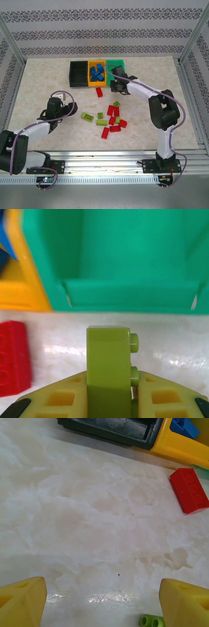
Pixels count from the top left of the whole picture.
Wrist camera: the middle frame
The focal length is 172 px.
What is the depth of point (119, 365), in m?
0.078
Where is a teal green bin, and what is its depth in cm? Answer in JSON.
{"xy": [142, 298], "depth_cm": 12.0}
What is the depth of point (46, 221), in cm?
10.1
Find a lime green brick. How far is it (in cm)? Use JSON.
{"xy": [108, 361], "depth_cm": 7.8}
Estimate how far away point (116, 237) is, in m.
0.166
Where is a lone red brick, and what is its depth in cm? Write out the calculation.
Location: (5, 357)
Opposite edges: (3, 322), (9, 395)
Apparent span = √((9 - 3)² + (395 - 322)²) = 73 px
Actual span ≈ 6.3 cm
Depth = focal length · actual span / apparent span = 172 · 6.3 / 73 = 14.8 cm
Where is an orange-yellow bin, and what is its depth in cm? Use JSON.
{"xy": [7, 294], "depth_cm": 13.3}
